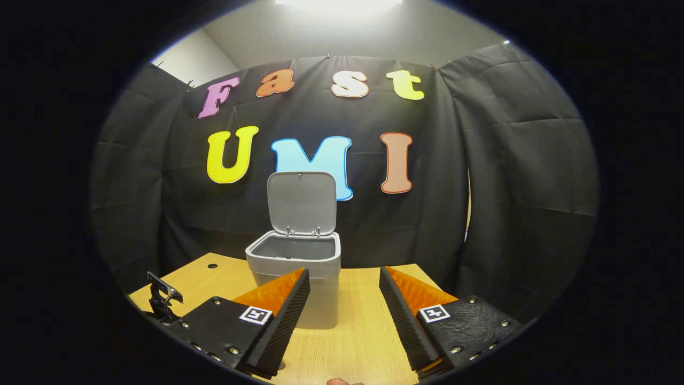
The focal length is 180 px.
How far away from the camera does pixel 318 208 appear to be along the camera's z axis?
17.67 inches

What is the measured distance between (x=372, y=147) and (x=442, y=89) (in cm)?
59.6

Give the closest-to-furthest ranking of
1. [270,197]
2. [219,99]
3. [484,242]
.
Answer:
1. [270,197]
2. [484,242]
3. [219,99]

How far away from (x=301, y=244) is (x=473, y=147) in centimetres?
78.3

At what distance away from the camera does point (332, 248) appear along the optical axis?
18.16 inches

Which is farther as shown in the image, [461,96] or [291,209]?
[461,96]

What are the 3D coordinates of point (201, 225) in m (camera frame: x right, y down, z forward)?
(-0.800, 0.177, 0.692)

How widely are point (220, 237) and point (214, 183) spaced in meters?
0.33

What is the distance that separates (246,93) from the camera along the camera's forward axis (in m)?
0.65

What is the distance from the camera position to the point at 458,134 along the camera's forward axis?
602 mm

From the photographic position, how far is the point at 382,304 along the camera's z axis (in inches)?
17.61

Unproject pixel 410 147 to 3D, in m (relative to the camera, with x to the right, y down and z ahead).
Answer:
(0.299, -0.258, 0.697)

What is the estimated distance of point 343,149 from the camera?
2.206 feet

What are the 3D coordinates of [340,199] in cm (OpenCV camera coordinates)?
(-1.6, 0.6, 68.4)

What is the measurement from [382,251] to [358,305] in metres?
0.36

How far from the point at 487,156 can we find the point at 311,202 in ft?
2.27

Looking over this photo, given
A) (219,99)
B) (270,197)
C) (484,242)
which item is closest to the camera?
(270,197)

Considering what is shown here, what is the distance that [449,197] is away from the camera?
0.66m

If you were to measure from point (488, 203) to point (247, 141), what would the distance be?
107.9 cm

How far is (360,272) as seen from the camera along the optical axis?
70.9 centimetres

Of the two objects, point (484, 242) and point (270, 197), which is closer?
point (270, 197)

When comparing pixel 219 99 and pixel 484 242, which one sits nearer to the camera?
pixel 484 242

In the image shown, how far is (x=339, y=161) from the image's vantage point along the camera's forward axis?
674 mm
